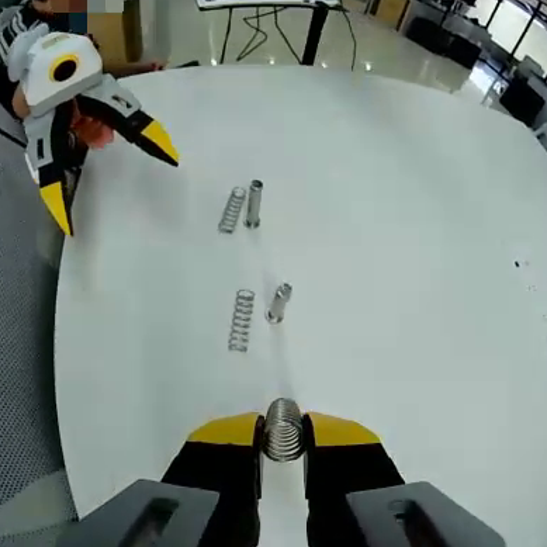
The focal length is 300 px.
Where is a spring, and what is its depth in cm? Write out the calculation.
Location: (241, 322)
Opposite edges: (237, 350), (245, 290)
Apparent span = √((245 − 237)² + (350 − 290)²) = 61 px
Physical span ≈ 5.4 cm
Depth = focal length × physical span / apparent span = 300 × 5.4 / 61 = 26.6 cm
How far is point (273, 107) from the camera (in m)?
0.395
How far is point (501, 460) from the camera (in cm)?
21.9
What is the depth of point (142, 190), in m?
0.303
